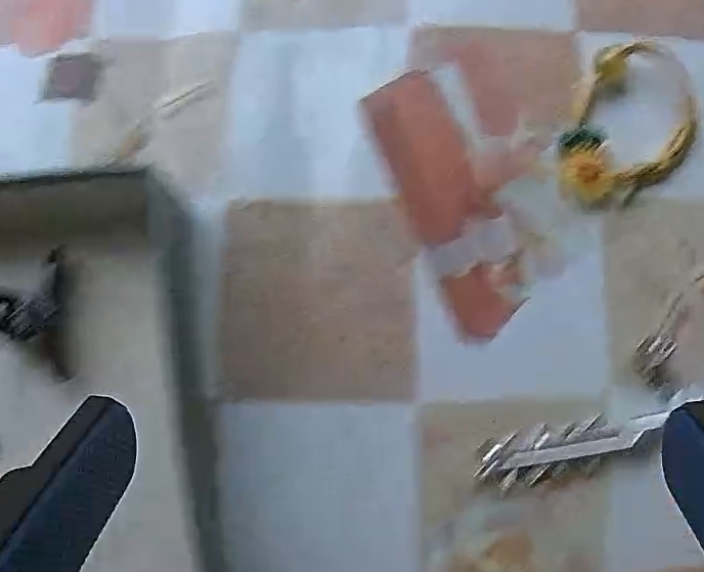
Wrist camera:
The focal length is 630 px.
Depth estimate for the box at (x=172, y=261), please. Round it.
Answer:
It's 18 centimeters away.
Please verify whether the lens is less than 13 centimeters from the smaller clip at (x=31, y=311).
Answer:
No
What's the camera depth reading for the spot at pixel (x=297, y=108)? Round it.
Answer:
Roughly 21 centimeters from the viewpoint.
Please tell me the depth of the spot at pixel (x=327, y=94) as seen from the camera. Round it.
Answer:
Maybe 21 centimeters.
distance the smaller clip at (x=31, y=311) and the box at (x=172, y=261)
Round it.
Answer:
It comes to 5 centimeters.
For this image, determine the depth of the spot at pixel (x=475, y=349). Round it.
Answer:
I'd say 20 centimeters.
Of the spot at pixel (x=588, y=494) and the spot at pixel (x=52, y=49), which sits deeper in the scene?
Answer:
The spot at pixel (x=52, y=49) is the more distant one.
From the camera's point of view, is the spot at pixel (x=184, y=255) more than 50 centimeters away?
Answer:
No
